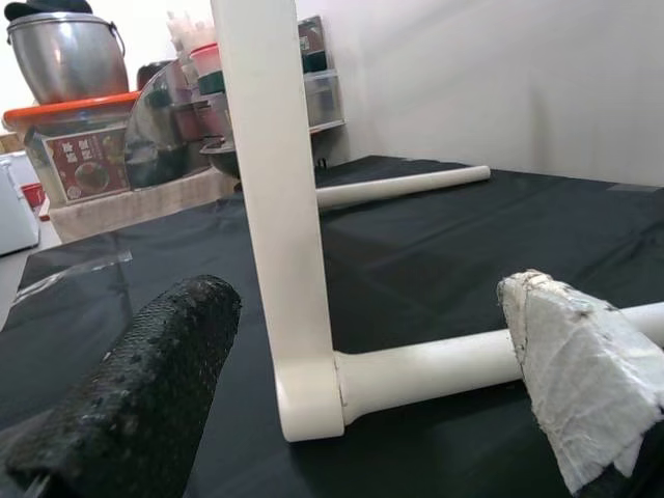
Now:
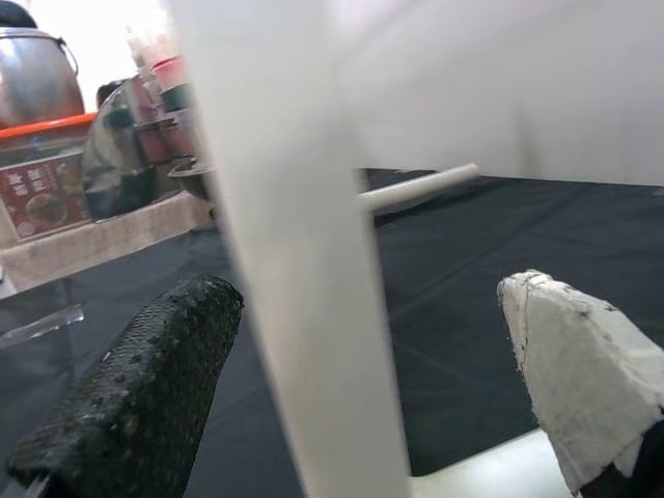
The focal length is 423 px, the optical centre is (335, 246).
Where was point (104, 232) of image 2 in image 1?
[140, 200]
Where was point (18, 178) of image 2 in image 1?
[69, 147]
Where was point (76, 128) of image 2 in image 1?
[121, 104]
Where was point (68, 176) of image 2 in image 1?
[112, 148]
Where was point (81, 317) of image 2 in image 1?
[130, 258]
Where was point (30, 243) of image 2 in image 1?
[77, 205]
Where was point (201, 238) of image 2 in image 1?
[226, 207]
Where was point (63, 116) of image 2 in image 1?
[111, 94]
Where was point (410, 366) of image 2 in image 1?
[376, 295]
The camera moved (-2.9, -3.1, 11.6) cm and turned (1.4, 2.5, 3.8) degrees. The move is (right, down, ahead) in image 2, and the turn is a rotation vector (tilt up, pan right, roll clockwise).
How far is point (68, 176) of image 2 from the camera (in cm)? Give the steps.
Match in image 1: (112, 148)
Lens distortion: small
Without the rotation = (112, 148) rotated by (-1.4, -2.5, -3.8) degrees = (83, 172)
Parallax in x = 83 - 68 = 15 px
Pixels from centre = 83 - 335 = -252 px
Depth = (focal length * move right - pixels from centre * move ahead) / parallax = (423 * (-2.9) - (-252) * 11.6) / 15 = (-1226.7 - (-2923.2)) / 15 = 1696.5 / 15 = 113.1 cm
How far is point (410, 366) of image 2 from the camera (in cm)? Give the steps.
Match in image 1: (376, 295)
Lens distortion: small
Without the rotation = (376, 295) rotated by (-1.4, -2.5, -3.8) degrees = (361, 303)
Parallax in y = 303 - 366 = -63 px
Pixels from centre = 303 - 246 = 57 px
Depth = (focal length * move down - pixels from centre * move ahead) / parallax = (423 * (-3.1) - 57 * 11.6) / (-63) = (-1311.3 - 661.2) / (-63) = -1972.5 / (-63) = 31.3 cm
